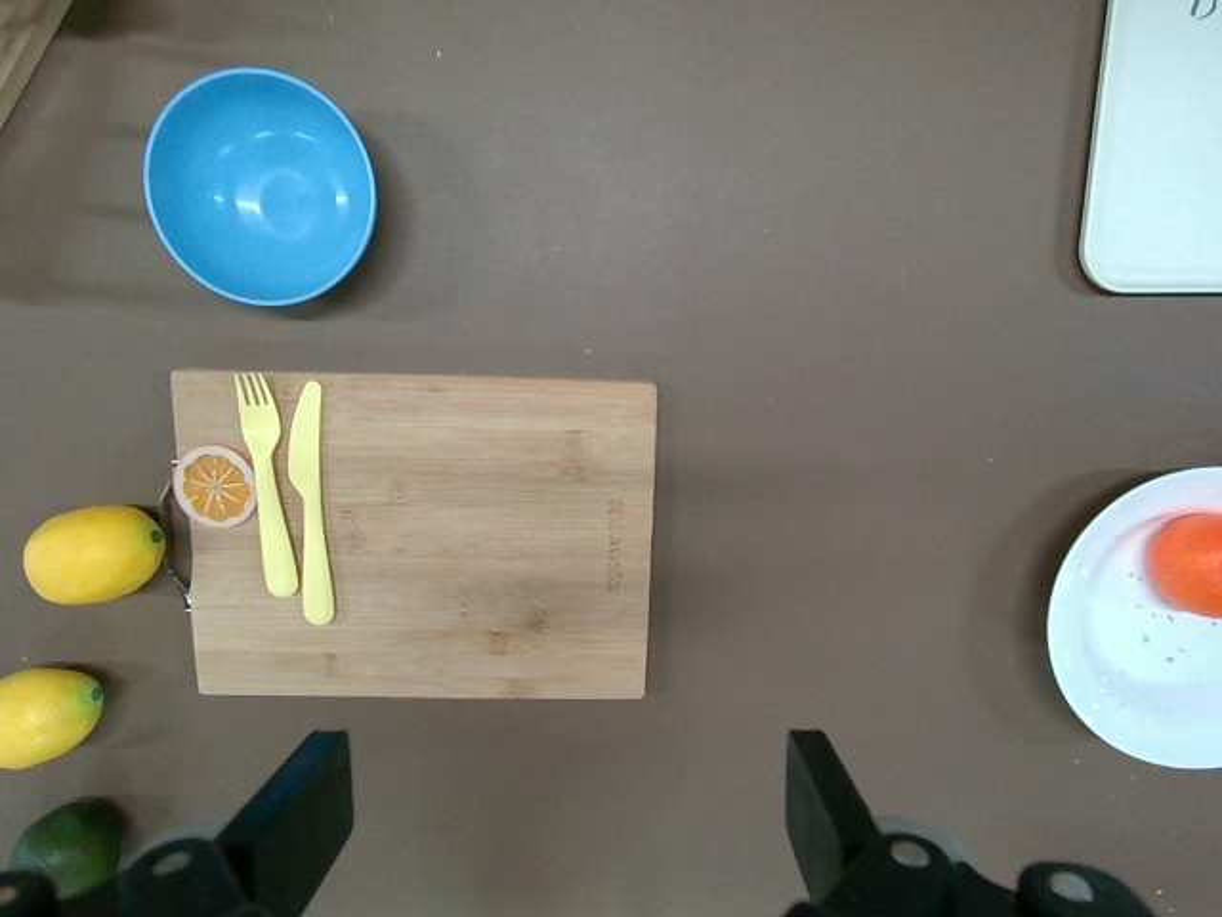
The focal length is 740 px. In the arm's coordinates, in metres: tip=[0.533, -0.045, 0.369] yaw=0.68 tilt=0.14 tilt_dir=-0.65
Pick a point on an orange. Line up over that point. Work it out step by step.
Orange: pixel (214, 478)
Where the gripper would land: (584, 439)
Offset right in the image ≈ -0.253 m
Offset up in the image ≈ -0.019 m
Image right, in the arm's axes = (cos(yaw), sin(yaw)) = (cos(0.68), sin(0.68)) = (0.778, 0.629)
Image up, in the arm's axes = (-sin(yaw), cos(yaw)) = (-0.629, 0.778)
Move = offset right × image right + offset up × image up = -0.253 × (0.778, 0.629) + (-0.019) × (-0.629, 0.778) = (-0.185, -0.174) m
Target = tip + move = (0.533, -0.045) + (-0.185, -0.174) = (0.348, -0.219) m
Distance to move = √((-0.185)² + (-0.174)²) = 0.254 m
Lined up before moving (within 0.02 m)? 0.254 ≥ 0.02, so no
